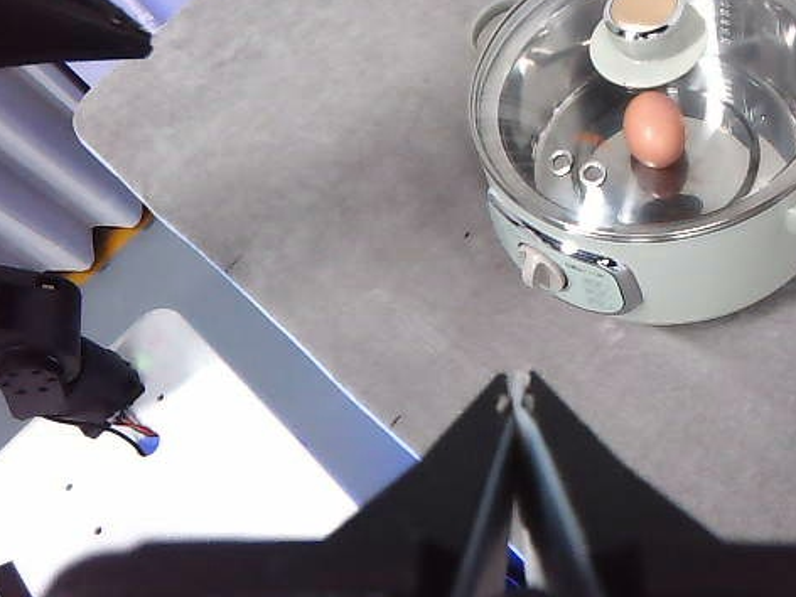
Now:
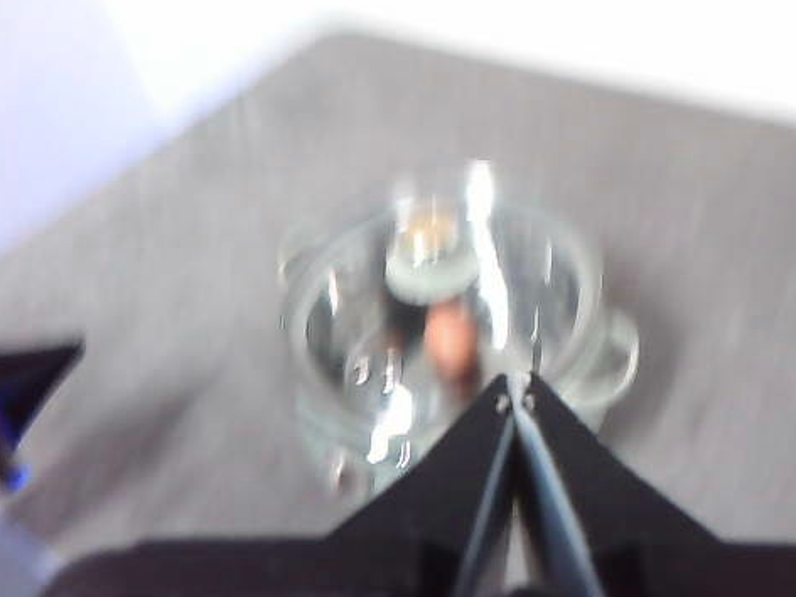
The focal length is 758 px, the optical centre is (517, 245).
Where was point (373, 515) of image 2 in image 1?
on the gripper
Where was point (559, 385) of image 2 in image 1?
[792, 196]
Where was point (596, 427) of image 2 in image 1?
out of view
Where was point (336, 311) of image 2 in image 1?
[532, 85]
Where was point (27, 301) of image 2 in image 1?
[225, 48]
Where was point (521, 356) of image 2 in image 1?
[737, 145]
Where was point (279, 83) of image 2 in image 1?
out of view
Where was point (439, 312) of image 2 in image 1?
[650, 96]
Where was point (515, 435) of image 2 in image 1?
on the gripper
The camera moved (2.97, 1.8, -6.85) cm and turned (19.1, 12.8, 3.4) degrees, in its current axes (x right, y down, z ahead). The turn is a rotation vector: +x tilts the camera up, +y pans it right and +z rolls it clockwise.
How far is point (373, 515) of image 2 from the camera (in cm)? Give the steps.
Match in image 1: it moves with the camera, so can't triangulate
Estimated depth ≈ 8.4 cm
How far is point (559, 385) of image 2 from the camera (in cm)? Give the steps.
Match in image 1: (792, 196)
Lens distortion: small
Corrected for the turn = (792, 196) rotated by (-19.1, -12.8, -3.4) degrees = (620, 439)
Parallax in x = 620 − 559 = 61 px
Pixels from centre = 620 − 517 = 103 px
Depth = (focal length × move right − pixels from centre × move ahead) / parallax = (758 × 2.97 − 103 × (-6.85)) / 61 = (2251.26 − (-705.55)) / 61 = 2956.81 / 61 = 48.5 cm
